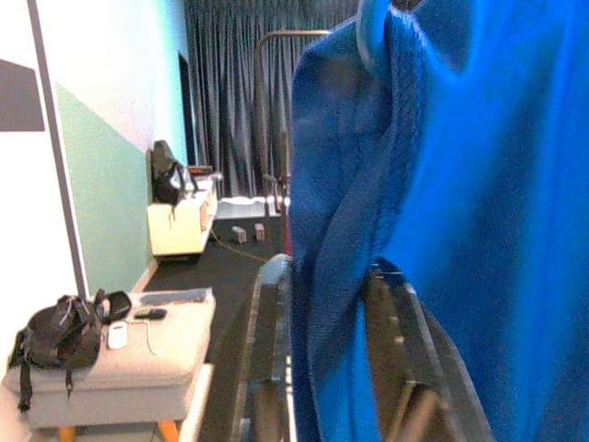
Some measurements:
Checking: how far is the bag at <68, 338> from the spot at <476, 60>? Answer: About 1143 mm, straight-line.
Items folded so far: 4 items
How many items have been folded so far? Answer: 4 items
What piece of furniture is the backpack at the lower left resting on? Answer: It is resting on a light-coloured padded bench or ottoman.
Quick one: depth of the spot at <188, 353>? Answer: Close to 1072 mm.
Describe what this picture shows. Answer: A large piece of blue fabric fills the right side of the view in front of the gripper, with a room behind it containing a padded bench, a pale cabinet and a dark curtain.
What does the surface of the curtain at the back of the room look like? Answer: Dark with vertical folds
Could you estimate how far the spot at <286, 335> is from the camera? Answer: Depth: 73 mm.
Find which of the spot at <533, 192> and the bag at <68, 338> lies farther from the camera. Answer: The bag at <68, 338> is more distant.
